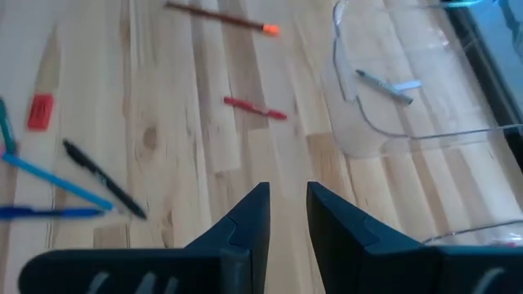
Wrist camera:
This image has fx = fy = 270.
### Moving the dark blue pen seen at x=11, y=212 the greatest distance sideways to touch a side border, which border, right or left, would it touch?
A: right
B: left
A

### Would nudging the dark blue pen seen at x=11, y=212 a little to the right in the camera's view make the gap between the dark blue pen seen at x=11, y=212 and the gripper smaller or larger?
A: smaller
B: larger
A

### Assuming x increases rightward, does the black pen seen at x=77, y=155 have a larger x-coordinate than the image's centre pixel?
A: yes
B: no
B

